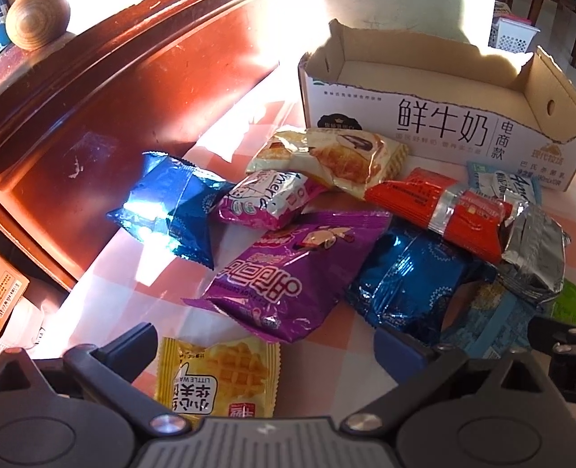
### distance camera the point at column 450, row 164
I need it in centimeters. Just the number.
29

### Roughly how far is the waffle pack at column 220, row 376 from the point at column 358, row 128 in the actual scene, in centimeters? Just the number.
24

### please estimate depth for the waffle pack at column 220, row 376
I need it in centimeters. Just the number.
18

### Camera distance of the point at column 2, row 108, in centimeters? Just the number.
13

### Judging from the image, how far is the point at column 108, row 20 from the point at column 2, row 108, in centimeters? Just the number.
10

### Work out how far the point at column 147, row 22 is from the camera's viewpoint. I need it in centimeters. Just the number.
21

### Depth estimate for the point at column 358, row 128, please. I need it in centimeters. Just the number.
30

